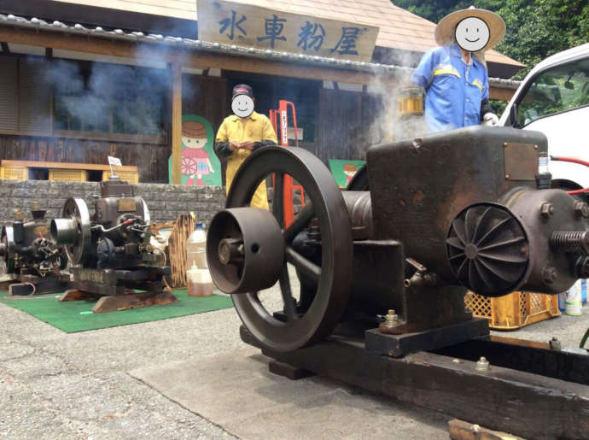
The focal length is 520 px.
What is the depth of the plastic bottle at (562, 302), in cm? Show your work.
Edge pixels: (563, 292), (562, 312)
Physical size ≈ 14.5 cm
Apparent size = √((563 − 562)² + (312 − 292)²) = 20 px
Distance = focal length × physical size ÷ apparent size = 520 × 14.5 ÷ 20 = 377.0 cm
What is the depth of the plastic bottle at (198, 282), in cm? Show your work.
Edge pixels: (194, 263), (194, 296)
Physical size ≈ 30.1 cm
Apparent size = 296 − 263 = 33 px
Distance = focal length × physical size ÷ apparent size = 520 × 30.1 ÷ 33 = 474.3 cm
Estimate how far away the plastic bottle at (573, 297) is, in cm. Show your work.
Edge pixels: (576, 281), (578, 315)
Physical size ≈ 25.0 cm
Apparent size = √((578 − 576)² + (315 − 281)²) = 34 px
Distance = focal length × physical size ÷ apparent size = 520 × 25.0 ÷ 34 = 382.4 cm
